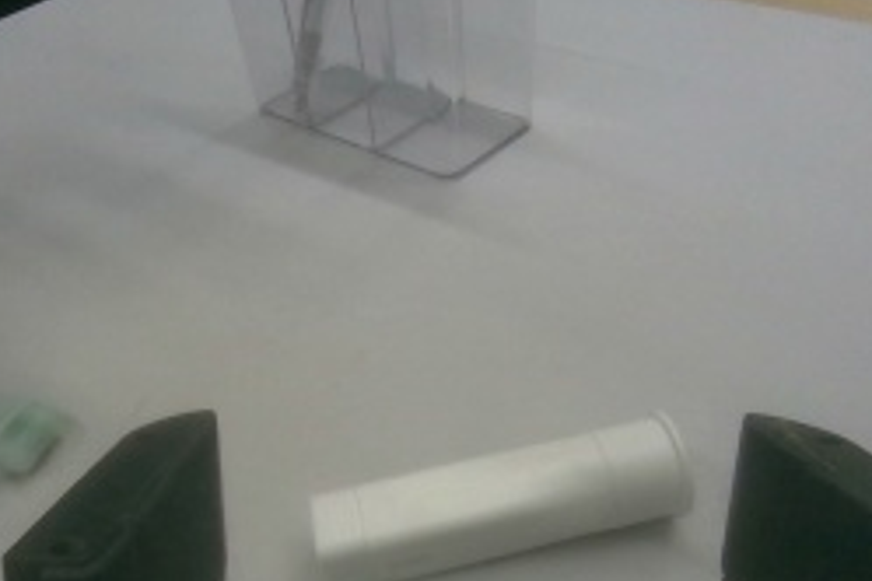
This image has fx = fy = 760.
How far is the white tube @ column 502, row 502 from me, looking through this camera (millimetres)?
I'd say 177 mm.

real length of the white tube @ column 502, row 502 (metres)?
My estimate is 0.088 m.

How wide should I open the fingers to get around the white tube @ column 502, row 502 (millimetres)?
Somewhere near 24 mm.

